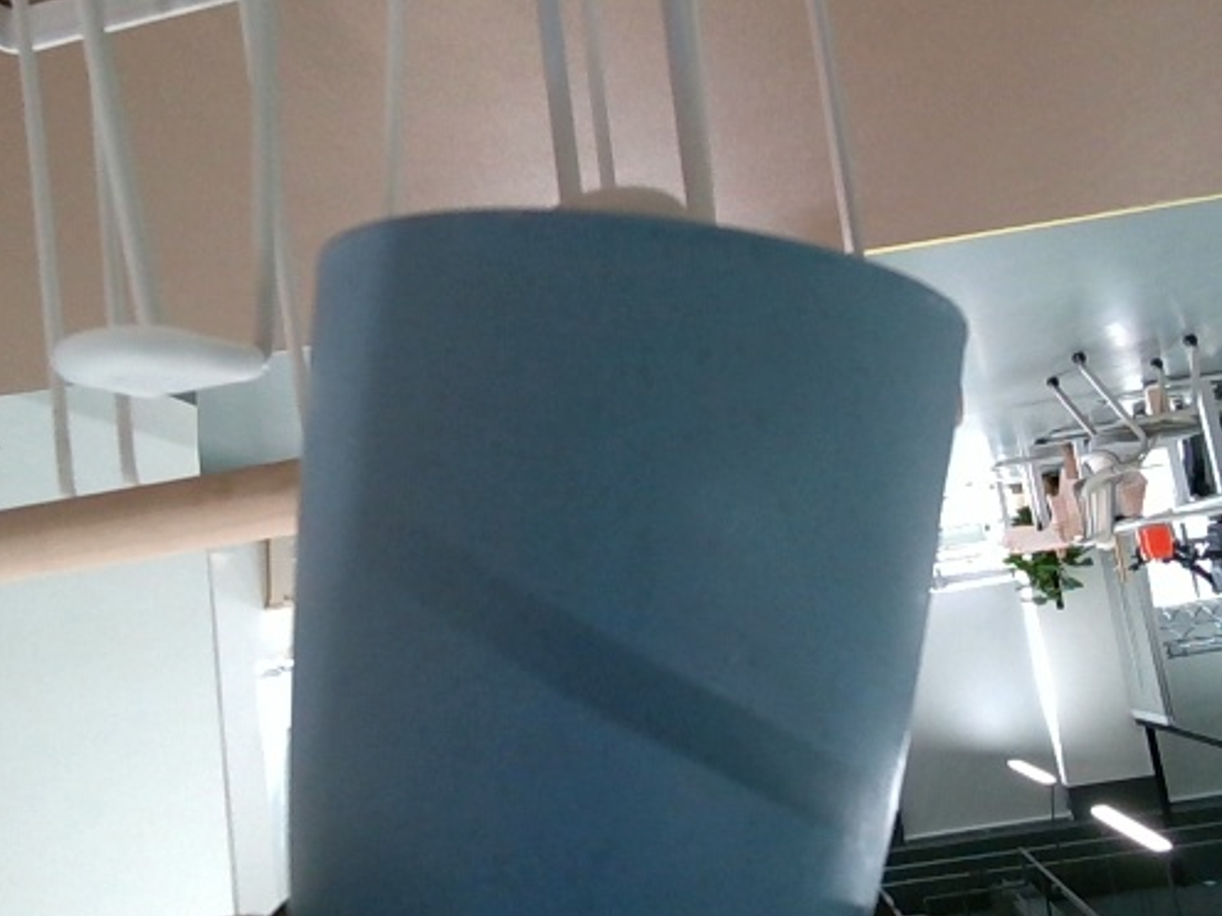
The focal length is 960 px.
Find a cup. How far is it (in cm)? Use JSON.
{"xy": [608, 648], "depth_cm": 7.8}
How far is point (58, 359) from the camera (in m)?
0.125
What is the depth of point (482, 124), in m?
0.368
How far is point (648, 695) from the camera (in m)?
0.079
